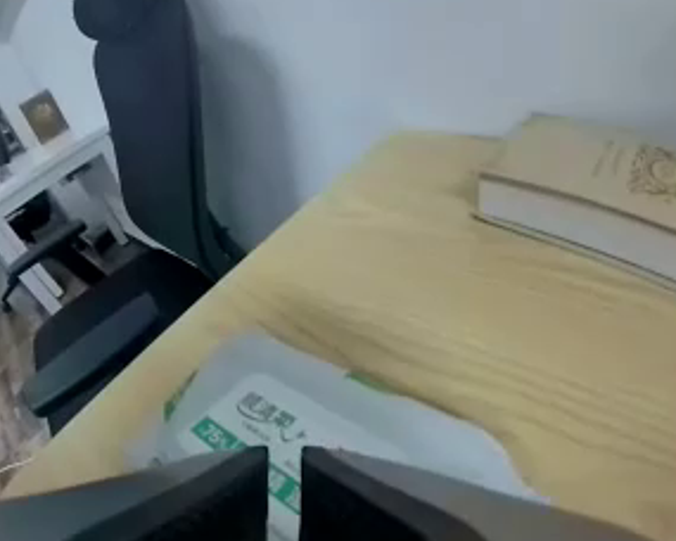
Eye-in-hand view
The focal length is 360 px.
Input: The point at (620, 387) and the point at (508, 74): which one is nearer to the camera?
Output: point at (620, 387)
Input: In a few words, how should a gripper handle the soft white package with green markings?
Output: Gently, without squeezing hard.
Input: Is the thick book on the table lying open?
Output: No, the book is closed.
Input: Tell me by how much the point at (107, 138) is farther from the camera than the point near (141, 96). Answer in inches. Round it.
Output: 21
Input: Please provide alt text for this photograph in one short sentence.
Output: A gripper is positioned over a white and green package on a wooden table, with a thick book and a dark chair nearby.
